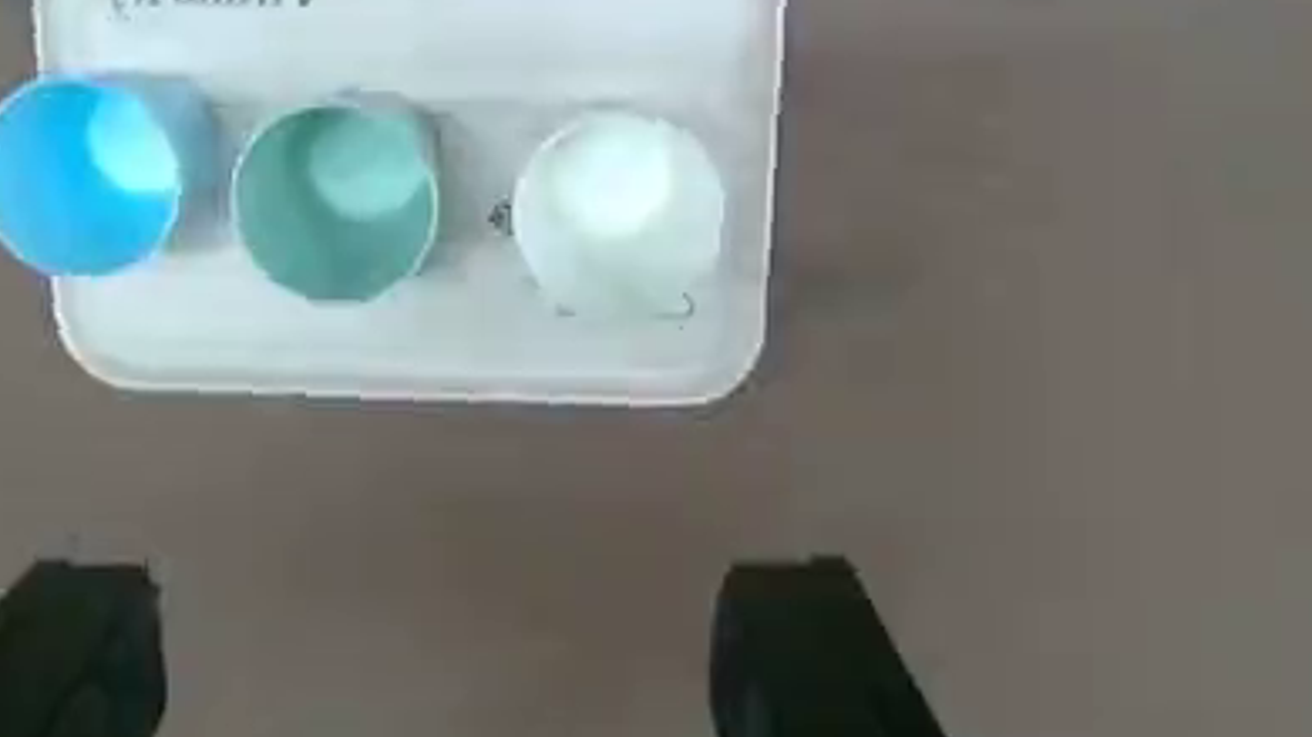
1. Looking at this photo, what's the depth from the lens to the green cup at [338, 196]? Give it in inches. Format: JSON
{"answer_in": 21.6}
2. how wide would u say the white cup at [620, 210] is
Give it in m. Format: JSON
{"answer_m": 0.089}
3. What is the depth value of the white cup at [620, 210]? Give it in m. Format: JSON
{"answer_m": 0.558}
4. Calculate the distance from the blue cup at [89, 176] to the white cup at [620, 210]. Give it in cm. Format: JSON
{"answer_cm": 22.0}
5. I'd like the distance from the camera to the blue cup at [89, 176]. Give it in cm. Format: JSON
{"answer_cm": 52.6}
